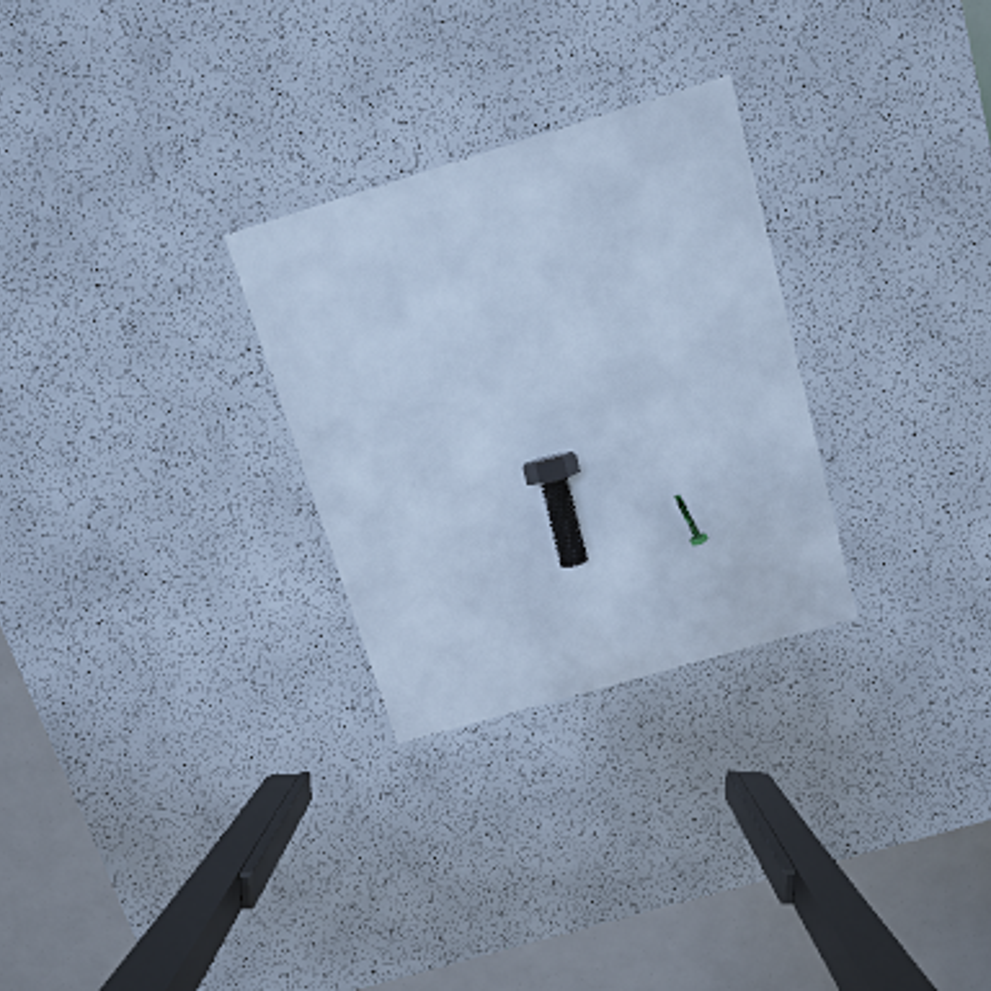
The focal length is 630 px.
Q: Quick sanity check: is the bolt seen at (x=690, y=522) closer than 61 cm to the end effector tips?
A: yes
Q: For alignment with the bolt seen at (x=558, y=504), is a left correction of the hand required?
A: no
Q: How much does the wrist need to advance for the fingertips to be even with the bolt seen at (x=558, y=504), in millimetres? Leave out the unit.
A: 278
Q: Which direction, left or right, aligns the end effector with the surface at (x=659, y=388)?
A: right
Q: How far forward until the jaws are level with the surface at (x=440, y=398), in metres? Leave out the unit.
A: 0.304
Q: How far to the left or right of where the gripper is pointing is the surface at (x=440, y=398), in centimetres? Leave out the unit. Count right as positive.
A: -5.3
